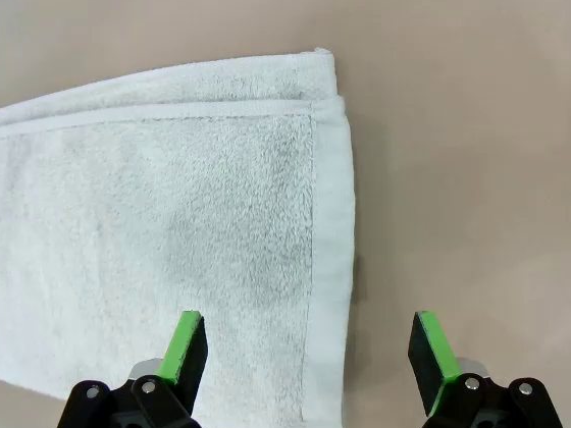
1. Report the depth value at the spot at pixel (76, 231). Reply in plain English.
It's about 17.8 cm away.
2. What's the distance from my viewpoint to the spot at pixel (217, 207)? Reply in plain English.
Depth: 16.9 cm.
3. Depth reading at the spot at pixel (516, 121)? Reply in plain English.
14.9 cm.
